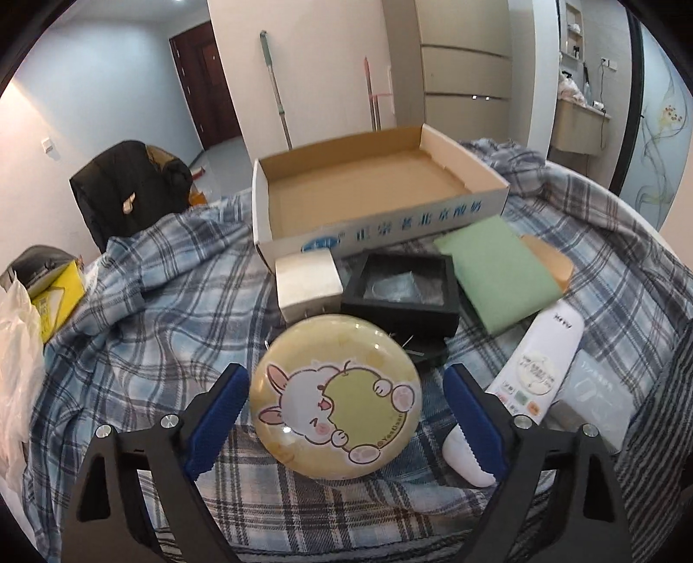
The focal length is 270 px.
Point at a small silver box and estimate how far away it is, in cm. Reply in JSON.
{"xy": [305, 281], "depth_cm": 18.6}
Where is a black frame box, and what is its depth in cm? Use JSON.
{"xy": [405, 287], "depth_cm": 17.6}
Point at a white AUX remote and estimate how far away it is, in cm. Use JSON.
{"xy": [537, 368], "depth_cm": 12.3}
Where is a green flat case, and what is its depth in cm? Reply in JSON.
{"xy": [498, 277], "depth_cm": 16.8}
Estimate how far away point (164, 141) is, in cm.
217.9
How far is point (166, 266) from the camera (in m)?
0.23
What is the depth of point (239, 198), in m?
0.32
